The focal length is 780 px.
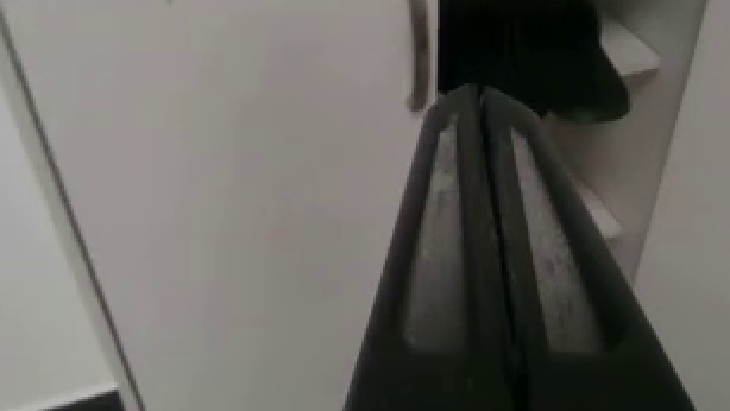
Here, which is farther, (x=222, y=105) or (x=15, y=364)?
(x=15, y=364)

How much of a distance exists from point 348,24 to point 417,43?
44mm

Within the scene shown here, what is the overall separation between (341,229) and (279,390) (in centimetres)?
16.7

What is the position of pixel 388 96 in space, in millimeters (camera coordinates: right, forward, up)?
(15, 483, 68)

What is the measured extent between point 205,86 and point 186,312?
175mm

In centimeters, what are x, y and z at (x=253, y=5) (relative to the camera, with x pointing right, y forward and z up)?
(-5.9, 41.8, 10.7)

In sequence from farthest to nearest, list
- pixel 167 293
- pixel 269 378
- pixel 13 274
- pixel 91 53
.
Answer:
pixel 13 274
pixel 269 378
pixel 167 293
pixel 91 53

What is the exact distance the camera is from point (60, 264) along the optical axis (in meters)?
0.83

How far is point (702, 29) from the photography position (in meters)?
0.56

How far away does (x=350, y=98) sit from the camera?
47.6 cm

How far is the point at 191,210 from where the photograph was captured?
0.49 meters

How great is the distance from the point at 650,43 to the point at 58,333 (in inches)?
26.98

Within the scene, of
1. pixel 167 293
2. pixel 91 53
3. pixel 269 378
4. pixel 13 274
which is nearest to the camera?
pixel 91 53

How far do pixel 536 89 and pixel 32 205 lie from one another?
495mm

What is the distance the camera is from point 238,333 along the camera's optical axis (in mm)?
576

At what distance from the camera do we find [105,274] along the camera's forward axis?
501 millimetres

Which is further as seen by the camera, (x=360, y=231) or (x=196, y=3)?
(x=360, y=231)

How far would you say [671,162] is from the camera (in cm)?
63.7

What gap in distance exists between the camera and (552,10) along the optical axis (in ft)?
2.14

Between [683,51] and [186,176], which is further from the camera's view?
[683,51]

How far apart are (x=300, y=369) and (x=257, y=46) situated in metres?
0.29

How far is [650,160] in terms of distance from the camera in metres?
0.69

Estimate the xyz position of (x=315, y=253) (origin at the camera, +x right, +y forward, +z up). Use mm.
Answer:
(-34, 550, -32)
